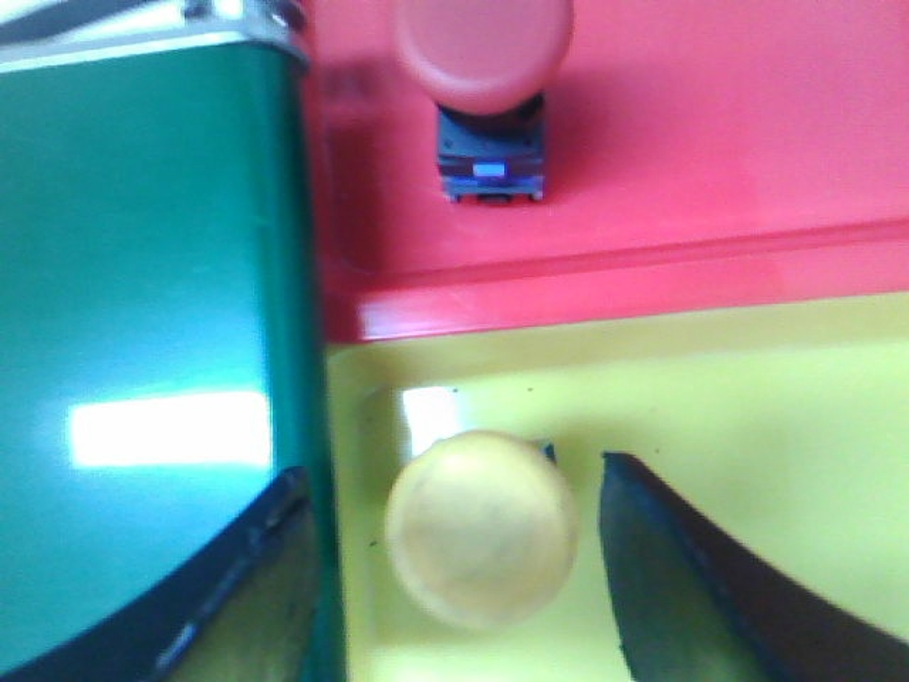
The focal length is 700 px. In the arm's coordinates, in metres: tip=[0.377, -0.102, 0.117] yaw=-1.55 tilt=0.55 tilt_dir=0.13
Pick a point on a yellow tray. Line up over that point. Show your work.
Yellow tray: at (769, 411)
Spot straight below the gripper: (474, 507)
Error right in the picture ≈ 0.084 m
Error up in the picture ≈ 0.021 m
Picture right, in the arm's axes = (cos(yaw), sin(yaw)) = (cos(-1.55), sin(-1.55)) = (0.021, -1.000)
Picture up, in the arm's axes = (-sin(yaw), cos(yaw)) = (1.000, 0.021)
Move = error right * picture right + error up * picture up = 0.084 * (0.021, -1.000) + 0.021 * (1.000, 0.021) = (0.023, -0.084) m
Goal = tip + move = (0.377, -0.102) + (0.023, -0.084) = (0.400, -0.186) m
Distance to move = sqrt(0.023^2 + (-0.084)^2) = 0.087 m
Lined up before moving (within 0.02 m)? 0.087 >= 0.02, so no
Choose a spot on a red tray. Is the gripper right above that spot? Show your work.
Red tray: at (727, 141)
Spot straight below the gripper: (474, 507)
Error right in the picture ≈ 0.078 m
Error up in the picture ≈ 0.105 m
Picture right, in the arm's axes = (cos(yaw), sin(yaw)) = (cos(-1.55), sin(-1.55)) = (0.021, -1.000)
Picture up, in the arm's axes = (-sin(yaw), cos(yaw)) = (1.000, 0.021)
Move = error right * picture right + error up * picture up = 0.078 * (0.021, -1.000) + 0.105 * (1.000, 0.021) = (0.107, -0.076) m
Goal = tip + move = (0.377, -0.102) + (0.107, -0.076) = (0.484, -0.178) m
Distance to move = sqrt(0.107^2 + (-0.076)^2) = 0.131 m
Lined up (within 0.02 m)? 0.131 >= 0.02, so no
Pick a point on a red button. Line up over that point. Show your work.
Red button: at (480, 56)
Spot straight below the gripper: (474, 507)
Error right in the picture ≈ 0.004 m
Error up in the picture ≈ 0.092 m
Picture right, in the arm's axes = (cos(yaw), sin(yaw)) = (cos(-1.55), sin(-1.55)) = (0.021, -1.000)
Picture up, in the arm's axes = (-sin(yaw), cos(yaw)) = (1.000, 0.021)
Move = error right * picture right + error up * picture up = 0.004 * (0.021, -1.000) + 0.092 * (1.000, 0.021) = (0.092, -0.002) m
Goal = tip + move = (0.377, -0.102) + (0.092, -0.002) = (0.469, -0.104) m
Distance to move = sqrt(0.092^2 + (-0.002)^2) = 0.092 m
Lined up before moving (within 0.02 m)? 0.092 >= 0.02, so no
